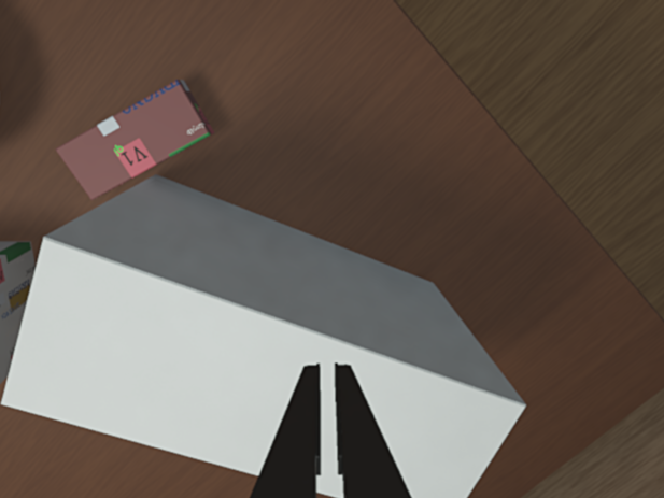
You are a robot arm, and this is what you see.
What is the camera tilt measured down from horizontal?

72 deg

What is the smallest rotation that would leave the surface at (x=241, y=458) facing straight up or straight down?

0 deg

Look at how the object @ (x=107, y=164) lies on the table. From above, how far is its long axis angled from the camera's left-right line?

27 deg

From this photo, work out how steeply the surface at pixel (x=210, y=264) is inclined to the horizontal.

90 deg

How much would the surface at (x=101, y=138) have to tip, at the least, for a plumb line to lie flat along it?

90 deg

